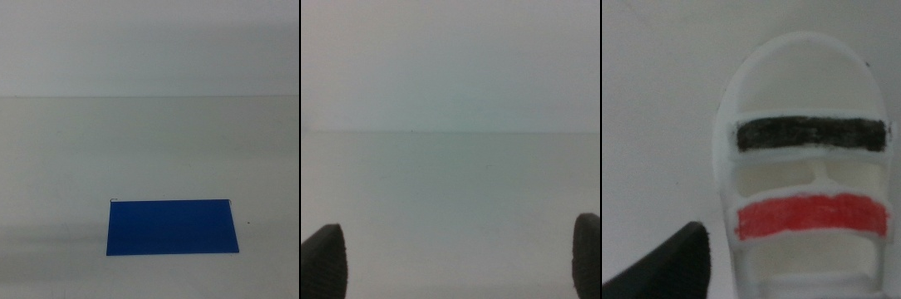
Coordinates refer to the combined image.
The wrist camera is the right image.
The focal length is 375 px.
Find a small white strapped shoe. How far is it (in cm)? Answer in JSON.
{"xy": [804, 166], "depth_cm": 10.5}
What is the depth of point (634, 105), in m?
0.134
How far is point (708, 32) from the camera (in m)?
0.132
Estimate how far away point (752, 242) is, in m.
0.101
